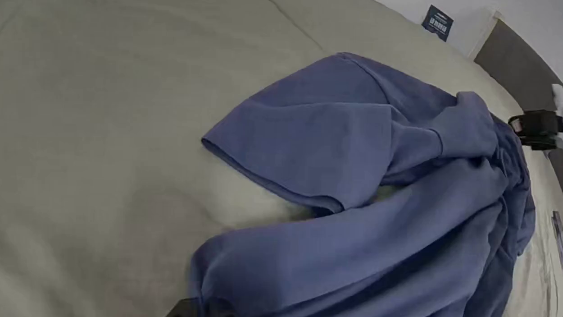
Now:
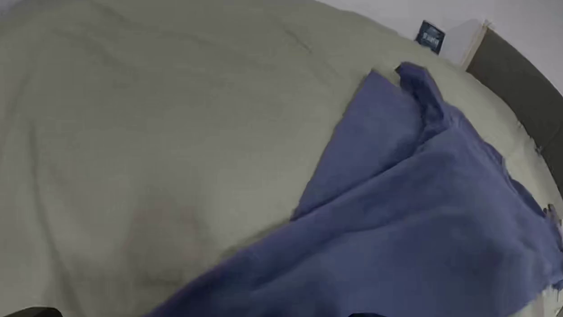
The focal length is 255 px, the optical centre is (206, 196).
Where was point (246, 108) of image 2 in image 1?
[201, 98]
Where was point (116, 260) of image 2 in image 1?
[22, 298]
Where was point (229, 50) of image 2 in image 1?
[198, 27]
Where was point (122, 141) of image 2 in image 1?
[45, 147]
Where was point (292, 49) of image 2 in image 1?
[277, 26]
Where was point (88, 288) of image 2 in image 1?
out of view
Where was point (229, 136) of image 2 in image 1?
[171, 137]
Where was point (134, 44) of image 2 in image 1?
[91, 25]
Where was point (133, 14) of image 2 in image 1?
out of view
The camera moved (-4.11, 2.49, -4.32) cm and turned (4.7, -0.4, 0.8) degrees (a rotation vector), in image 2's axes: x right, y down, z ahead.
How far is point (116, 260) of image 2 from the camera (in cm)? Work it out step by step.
Match in image 1: (22, 298)
Lens distortion: too large to triangulate
Estimated depth ≈ 14.3 cm
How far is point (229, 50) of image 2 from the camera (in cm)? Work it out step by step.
Match in image 1: (198, 27)
Lens distortion: too large to triangulate
Estimated depth ≈ 30.6 cm
